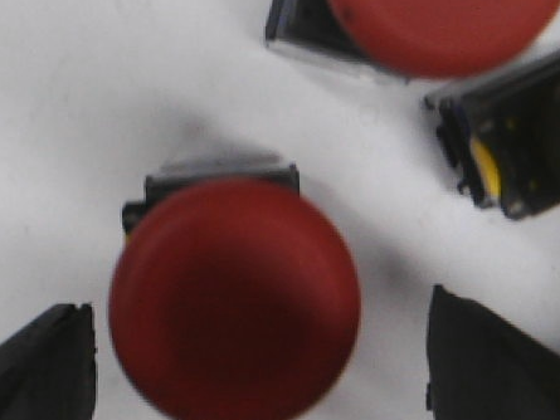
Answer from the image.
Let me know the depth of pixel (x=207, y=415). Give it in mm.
Around 94 mm.

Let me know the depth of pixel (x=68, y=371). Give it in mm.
Around 104 mm.

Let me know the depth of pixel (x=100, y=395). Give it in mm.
Around 171 mm.

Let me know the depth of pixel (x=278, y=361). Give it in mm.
Around 94 mm.

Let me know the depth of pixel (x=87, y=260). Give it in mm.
Around 164 mm.

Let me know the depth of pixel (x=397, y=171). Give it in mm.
Around 171 mm.

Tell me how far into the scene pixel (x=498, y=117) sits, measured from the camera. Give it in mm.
Around 133 mm.

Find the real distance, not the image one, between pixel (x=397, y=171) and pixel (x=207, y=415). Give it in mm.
Around 98 mm.

